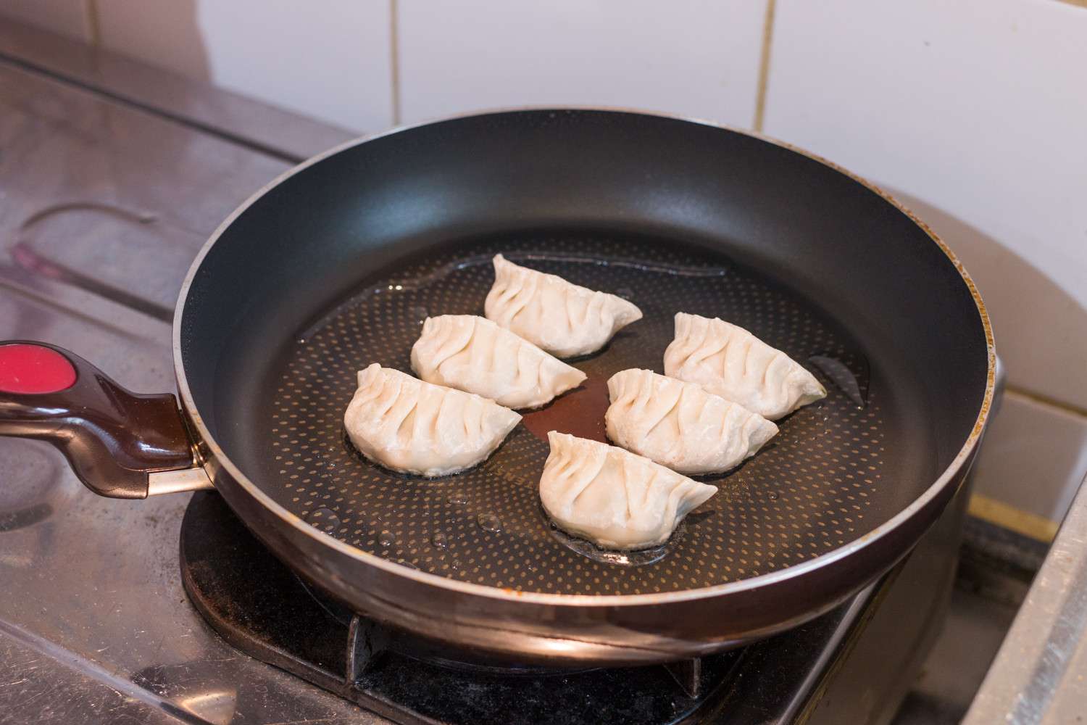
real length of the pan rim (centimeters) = 26
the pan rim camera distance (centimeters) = 49
